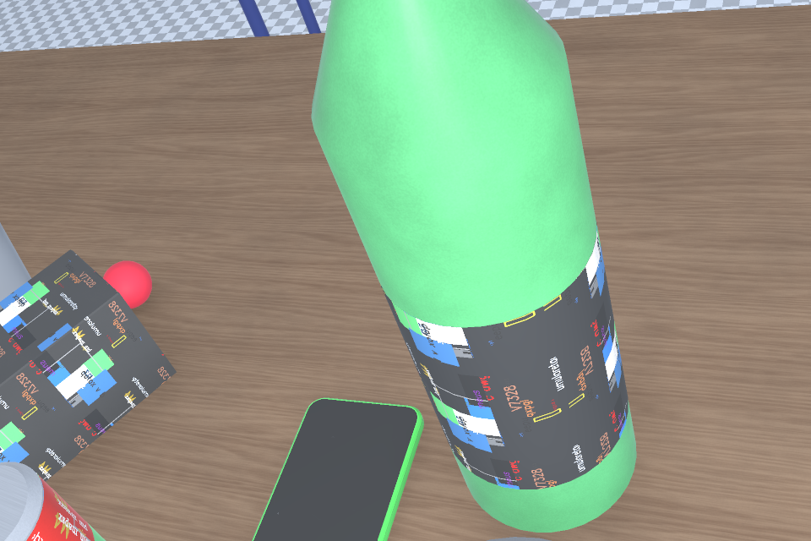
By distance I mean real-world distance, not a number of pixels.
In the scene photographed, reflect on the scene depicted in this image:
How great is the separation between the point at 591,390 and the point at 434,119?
0.156 metres

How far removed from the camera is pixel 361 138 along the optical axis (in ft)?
0.966

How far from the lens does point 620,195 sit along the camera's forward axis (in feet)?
1.936

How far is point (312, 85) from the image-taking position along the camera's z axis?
771mm

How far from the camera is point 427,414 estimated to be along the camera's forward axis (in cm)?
51.6

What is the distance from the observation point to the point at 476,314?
1.107ft

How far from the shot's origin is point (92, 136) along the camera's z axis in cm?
81.0

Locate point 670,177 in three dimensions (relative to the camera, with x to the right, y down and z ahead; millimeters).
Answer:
(165, -57, 589)

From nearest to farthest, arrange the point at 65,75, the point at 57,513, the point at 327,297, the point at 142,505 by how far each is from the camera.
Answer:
1. the point at 57,513
2. the point at 142,505
3. the point at 327,297
4. the point at 65,75

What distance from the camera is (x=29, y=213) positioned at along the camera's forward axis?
2.480ft

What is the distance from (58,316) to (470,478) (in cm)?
25.5

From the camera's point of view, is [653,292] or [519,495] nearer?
[519,495]

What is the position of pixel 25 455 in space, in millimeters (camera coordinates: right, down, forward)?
(-216, 105, 540)

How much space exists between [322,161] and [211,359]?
0.183 meters

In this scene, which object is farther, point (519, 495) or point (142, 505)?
point (142, 505)

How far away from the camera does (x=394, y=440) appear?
1.639 ft

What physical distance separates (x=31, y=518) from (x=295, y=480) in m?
0.158
